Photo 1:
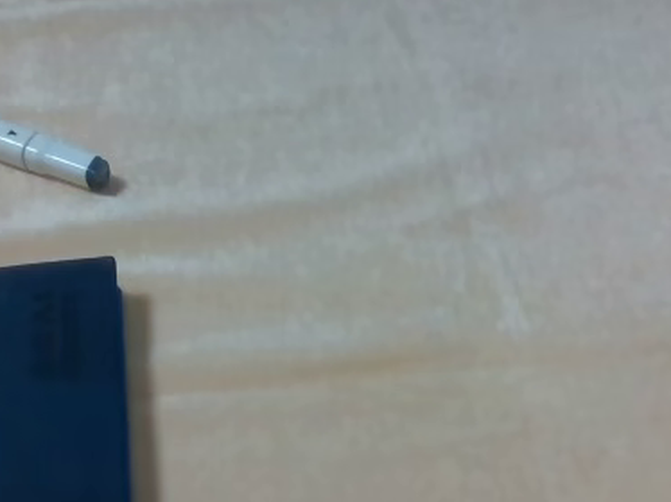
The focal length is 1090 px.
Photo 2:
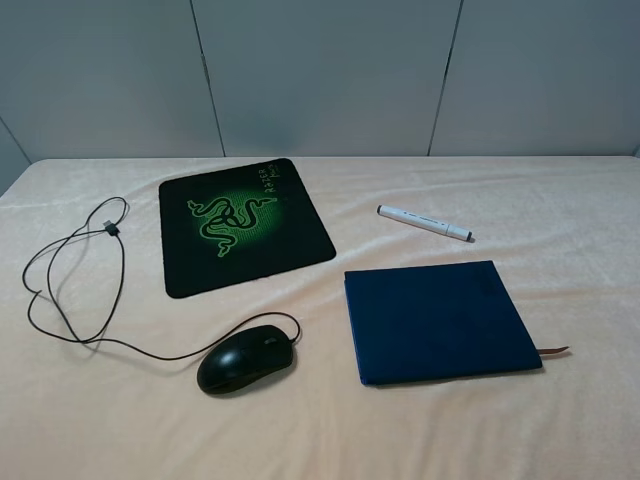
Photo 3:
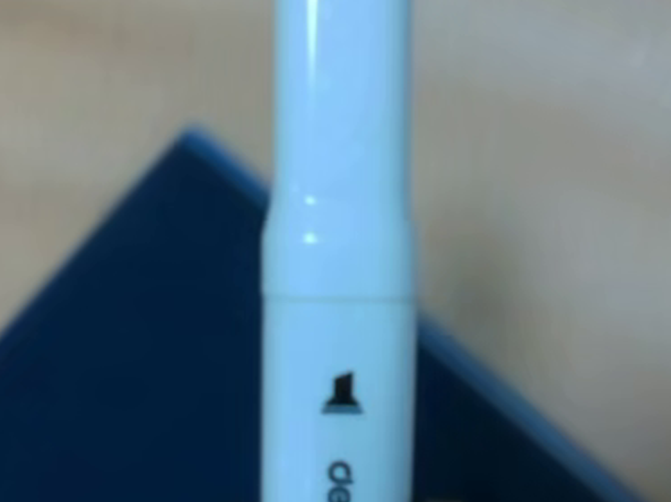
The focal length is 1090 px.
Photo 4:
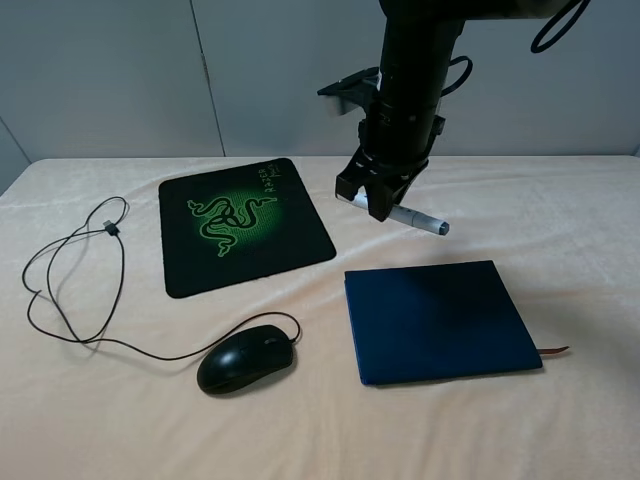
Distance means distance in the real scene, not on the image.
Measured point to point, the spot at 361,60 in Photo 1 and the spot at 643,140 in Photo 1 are 14.2 cm apart.
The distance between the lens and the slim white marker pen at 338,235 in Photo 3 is 10.2 cm.
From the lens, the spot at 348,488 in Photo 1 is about 39.6 cm away.
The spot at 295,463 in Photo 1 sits 40.1 cm from the camera.
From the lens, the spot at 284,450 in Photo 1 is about 40.5 cm away.
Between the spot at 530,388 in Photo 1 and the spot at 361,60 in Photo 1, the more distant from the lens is the spot at 361,60 in Photo 1.
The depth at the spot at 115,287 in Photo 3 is 23.1 cm.
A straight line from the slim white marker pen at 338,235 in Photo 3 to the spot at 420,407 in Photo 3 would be 13.7 cm long.
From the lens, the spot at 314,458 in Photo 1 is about 40.4 cm away.
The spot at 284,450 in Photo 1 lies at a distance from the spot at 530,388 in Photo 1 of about 10.0 cm.
